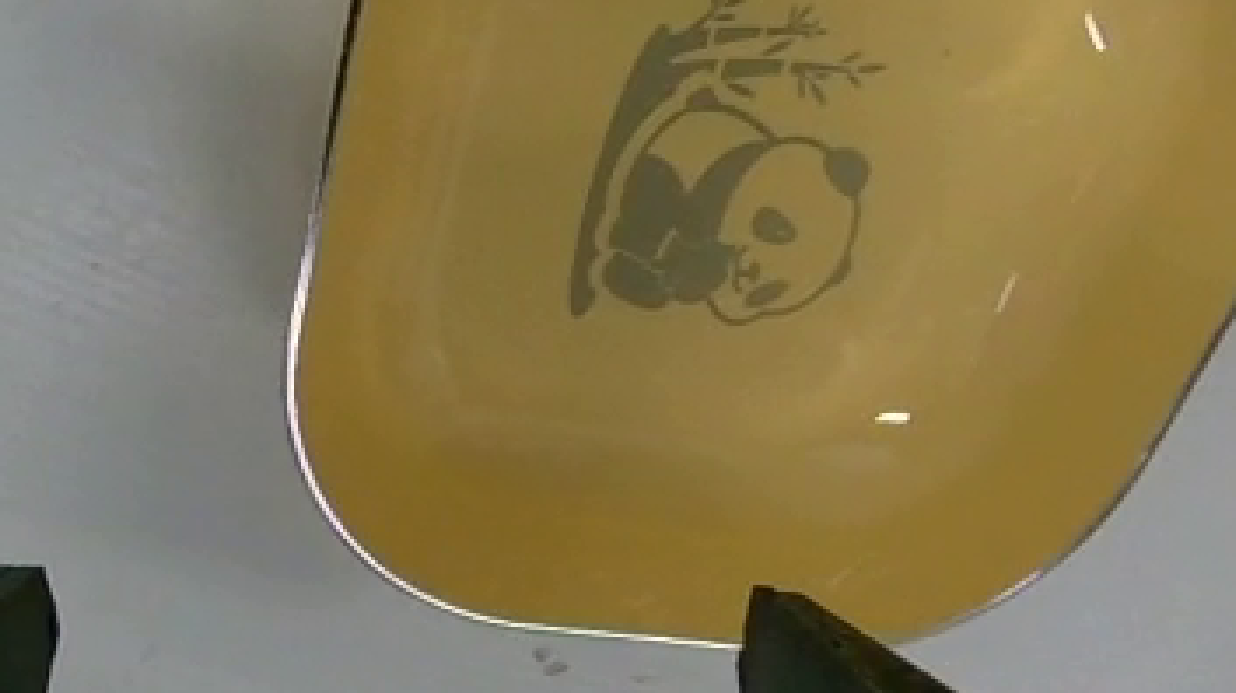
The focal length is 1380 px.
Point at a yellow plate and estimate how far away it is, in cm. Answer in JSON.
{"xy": [842, 75], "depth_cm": 21.7}
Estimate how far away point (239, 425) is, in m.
0.238
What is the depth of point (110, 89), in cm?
20.4
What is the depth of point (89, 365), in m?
0.228
